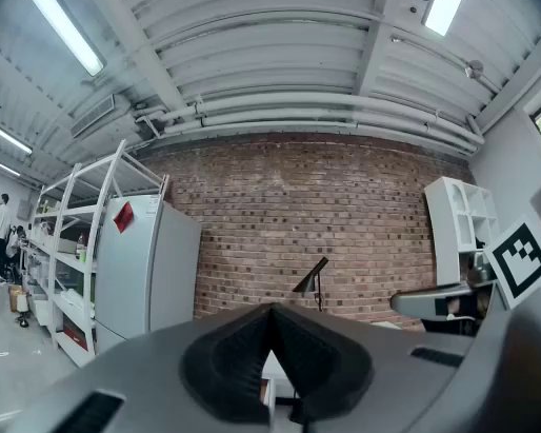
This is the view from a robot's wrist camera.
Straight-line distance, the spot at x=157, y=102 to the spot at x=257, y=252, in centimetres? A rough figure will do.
About 206 cm apart.
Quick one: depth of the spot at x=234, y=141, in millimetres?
Roughly 1612 mm from the viewpoint.
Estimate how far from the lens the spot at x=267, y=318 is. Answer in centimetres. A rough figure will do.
Estimated at 9 cm.
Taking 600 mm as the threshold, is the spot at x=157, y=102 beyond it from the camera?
yes
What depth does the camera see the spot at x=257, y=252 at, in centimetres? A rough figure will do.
Roughly 124 cm.
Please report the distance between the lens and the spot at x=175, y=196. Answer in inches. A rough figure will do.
About 58 in.
